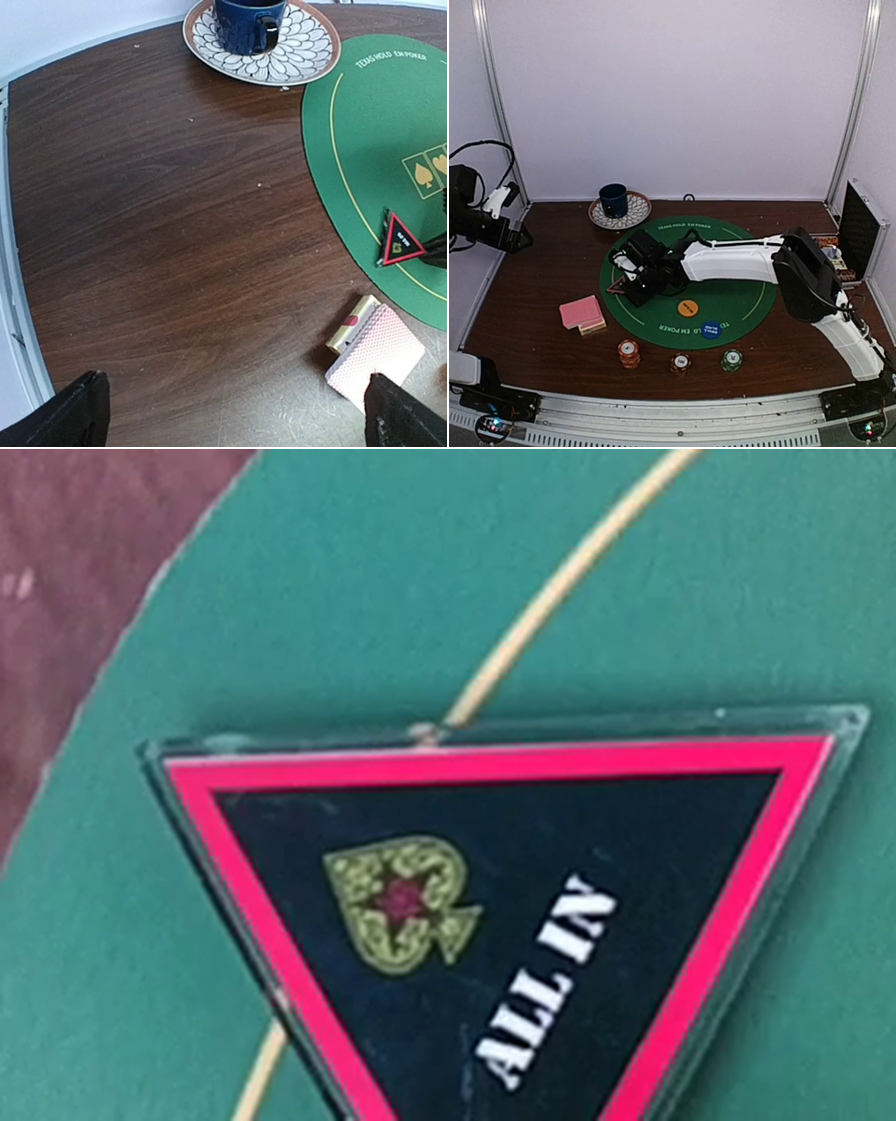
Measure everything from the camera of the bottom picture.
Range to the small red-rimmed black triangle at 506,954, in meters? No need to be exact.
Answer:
That's 0.09 m.
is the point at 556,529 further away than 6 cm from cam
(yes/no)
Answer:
yes
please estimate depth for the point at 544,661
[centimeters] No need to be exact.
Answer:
About 11 cm.
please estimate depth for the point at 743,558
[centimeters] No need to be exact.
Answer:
I'd say 11 cm.
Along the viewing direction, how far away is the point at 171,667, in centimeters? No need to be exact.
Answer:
11 cm.
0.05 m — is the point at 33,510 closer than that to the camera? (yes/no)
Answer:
no
